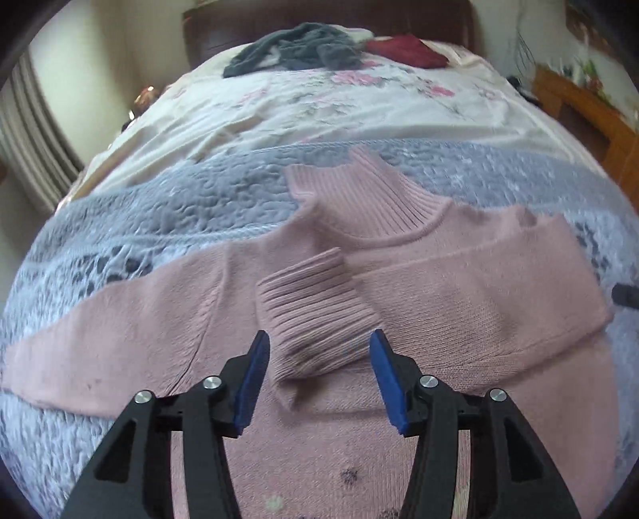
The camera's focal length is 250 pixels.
**Question:** The spot at pixel (496,170) — depth, in millimetres?
**Answer:** approximately 275 millimetres

**Question:** How far is the spot at pixel (186,155) from me, looking through this camera, in millimetres?
**Answer:** approximately 359 millimetres

**Question:** Where along the depth axis is the spot at pixel (281,450), counting from the camera, in millimetres?
**Answer:** approximately 130 millimetres

**Question:** the depth at the spot at pixel (457,248), in millimetres?
**Answer:** approximately 214 millimetres

**Question:** The spot at pixel (191,330) to the spot at pixel (216,100), how far, in millimetres?
**Answer:** approximately 670 millimetres

